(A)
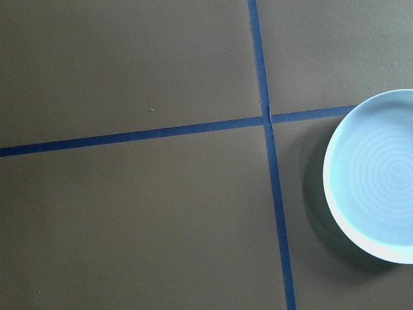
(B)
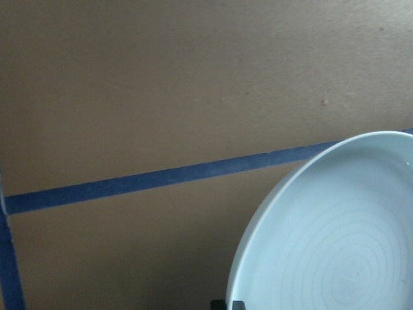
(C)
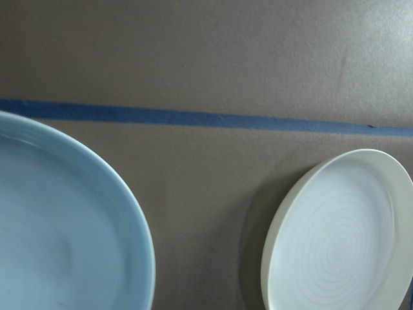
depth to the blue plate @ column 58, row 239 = 0.17 meters
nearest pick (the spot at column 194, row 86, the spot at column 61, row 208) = the spot at column 61, row 208
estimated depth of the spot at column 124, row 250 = 0.19 meters
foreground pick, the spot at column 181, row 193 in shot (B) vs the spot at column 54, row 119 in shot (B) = the spot at column 54, row 119 in shot (B)
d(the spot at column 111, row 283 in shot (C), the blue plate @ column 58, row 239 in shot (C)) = 0.04 meters
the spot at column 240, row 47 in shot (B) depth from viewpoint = 0.22 meters
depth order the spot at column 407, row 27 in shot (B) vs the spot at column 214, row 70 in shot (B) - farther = the spot at column 407, row 27 in shot (B)
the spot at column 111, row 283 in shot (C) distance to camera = 0.19 meters
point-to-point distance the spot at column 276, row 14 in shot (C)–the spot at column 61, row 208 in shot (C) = 0.20 meters
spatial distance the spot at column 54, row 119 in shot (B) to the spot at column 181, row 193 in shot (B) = 0.09 meters
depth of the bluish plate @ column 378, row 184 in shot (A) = 0.34 meters
